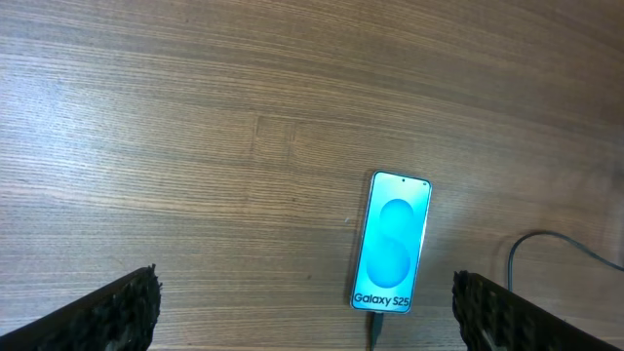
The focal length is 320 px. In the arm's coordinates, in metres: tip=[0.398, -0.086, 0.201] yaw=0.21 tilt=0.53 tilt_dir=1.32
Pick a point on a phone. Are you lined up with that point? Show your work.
Phone: pixel (395, 218)
Going straight down, the gripper lands at: (254, 214)
Error right in the picture ≈ 0.146 m
Error up in the picture ≈ -0.007 m
Picture right, in the arm's axes = (cos(yaw), sin(yaw)) = (cos(0.21), sin(0.21)) = (0.978, 0.208)
Picture up, in the arm's axes = (-sin(yaw), cos(yaw)) = (-0.208, 0.978)
Move = error right × picture right + error up × picture up = 0.146 × (0.978, 0.208) + (-0.007) × (-0.208, 0.978) = (0.144, 0.024) m
New position = tip + move = (0.398, -0.086) + (0.144, 0.024) = (0.542, -0.062) m
Length of the move = √(0.144² + 0.024²) = 0.146 m
Lined up (within 0.02 m)? 0.146 ≥ 0.02, so no
